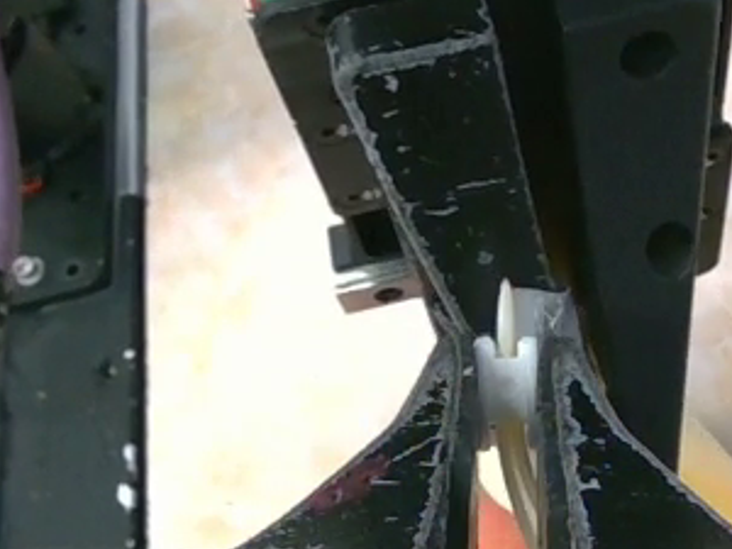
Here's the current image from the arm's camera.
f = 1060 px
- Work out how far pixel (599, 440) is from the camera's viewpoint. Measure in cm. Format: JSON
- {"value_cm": 10.3}
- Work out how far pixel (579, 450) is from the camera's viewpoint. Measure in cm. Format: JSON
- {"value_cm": 10.0}
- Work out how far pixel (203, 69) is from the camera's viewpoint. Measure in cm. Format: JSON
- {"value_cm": 54.7}
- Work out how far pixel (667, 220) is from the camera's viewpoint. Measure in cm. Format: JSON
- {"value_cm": 15.1}
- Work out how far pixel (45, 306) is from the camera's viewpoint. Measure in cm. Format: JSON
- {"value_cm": 51.7}
